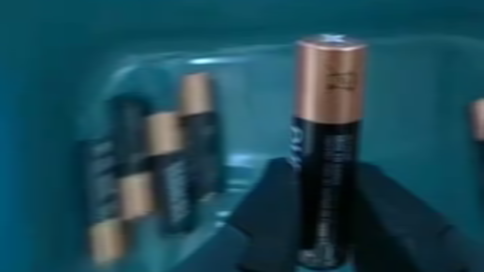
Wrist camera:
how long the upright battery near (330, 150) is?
Around 5 centimeters.
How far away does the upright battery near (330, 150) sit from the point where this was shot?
Around 9 centimeters.
